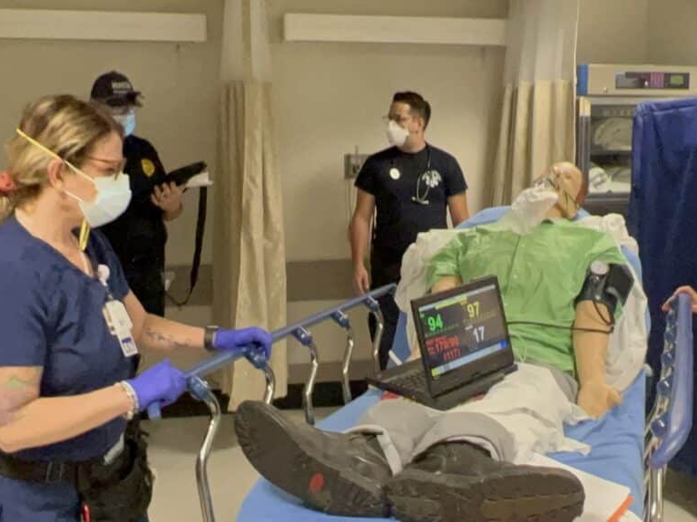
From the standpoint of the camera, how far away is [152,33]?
12.3ft

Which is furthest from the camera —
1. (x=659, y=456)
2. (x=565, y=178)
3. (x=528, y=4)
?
(x=528, y=4)

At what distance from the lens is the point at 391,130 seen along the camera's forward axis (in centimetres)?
343

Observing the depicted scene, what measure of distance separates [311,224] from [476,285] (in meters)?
2.04

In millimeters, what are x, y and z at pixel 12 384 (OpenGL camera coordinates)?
(-548, -202, -1328)

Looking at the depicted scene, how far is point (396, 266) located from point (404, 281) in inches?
29.6

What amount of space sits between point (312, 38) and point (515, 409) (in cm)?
245

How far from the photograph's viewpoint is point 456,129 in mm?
4227

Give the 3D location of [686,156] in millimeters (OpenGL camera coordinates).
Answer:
(1245, 386, -2964)

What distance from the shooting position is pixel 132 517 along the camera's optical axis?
1.62 meters

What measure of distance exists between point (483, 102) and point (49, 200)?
312 centimetres

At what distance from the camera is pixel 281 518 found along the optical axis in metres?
1.61

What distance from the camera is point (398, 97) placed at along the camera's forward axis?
3472 mm

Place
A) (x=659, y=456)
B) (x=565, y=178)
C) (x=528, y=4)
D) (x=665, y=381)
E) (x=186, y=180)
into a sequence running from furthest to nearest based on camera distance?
(x=528, y=4) → (x=186, y=180) → (x=565, y=178) → (x=665, y=381) → (x=659, y=456)

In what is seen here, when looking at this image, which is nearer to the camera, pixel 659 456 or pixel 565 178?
pixel 659 456

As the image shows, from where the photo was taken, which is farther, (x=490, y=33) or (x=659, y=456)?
(x=490, y=33)

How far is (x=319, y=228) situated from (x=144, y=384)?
275 cm

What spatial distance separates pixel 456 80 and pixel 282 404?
6.25 feet

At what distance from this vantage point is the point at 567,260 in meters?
2.44

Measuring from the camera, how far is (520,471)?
4.83ft

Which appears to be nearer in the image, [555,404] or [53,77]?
[555,404]

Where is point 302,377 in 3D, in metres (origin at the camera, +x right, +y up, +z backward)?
(-0.24, -0.60, -4.18)

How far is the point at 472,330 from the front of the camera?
2125 mm
